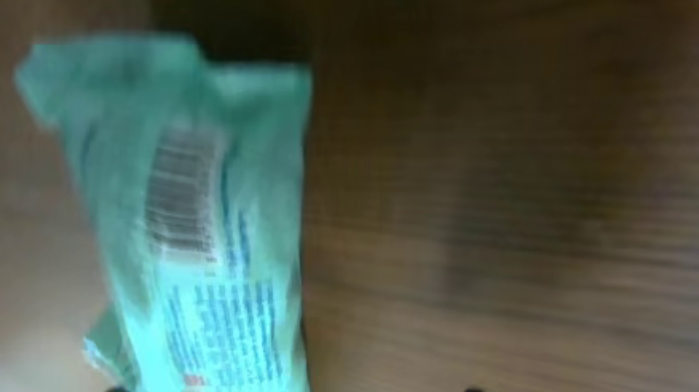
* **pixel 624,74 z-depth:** 0.081 m
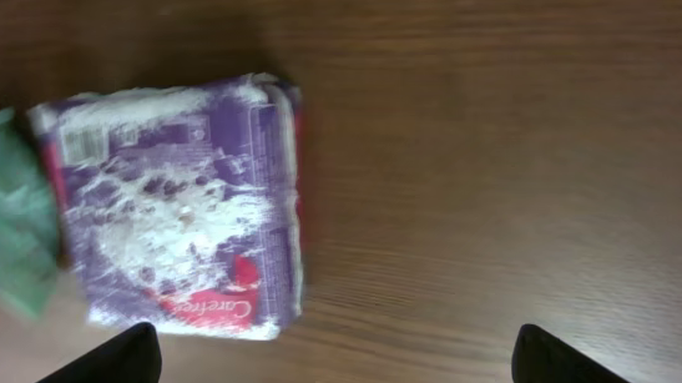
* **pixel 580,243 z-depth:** 0.204 m
